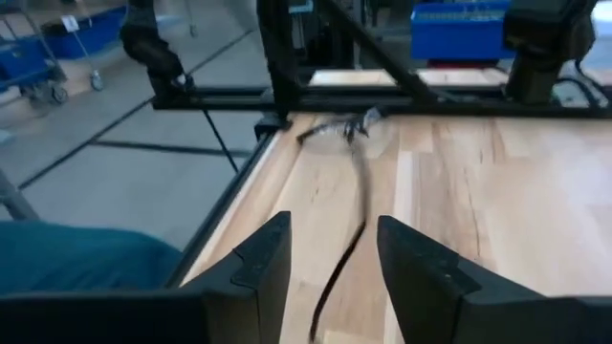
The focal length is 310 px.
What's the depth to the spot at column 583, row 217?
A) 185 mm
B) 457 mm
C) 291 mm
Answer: C)
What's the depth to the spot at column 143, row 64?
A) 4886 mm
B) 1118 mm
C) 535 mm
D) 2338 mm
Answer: C)
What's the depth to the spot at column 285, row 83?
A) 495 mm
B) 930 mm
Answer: A)
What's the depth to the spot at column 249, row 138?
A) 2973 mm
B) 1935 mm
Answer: B)
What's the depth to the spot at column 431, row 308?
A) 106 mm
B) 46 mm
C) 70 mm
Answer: C)
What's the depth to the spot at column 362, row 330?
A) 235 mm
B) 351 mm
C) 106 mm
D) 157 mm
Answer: A)
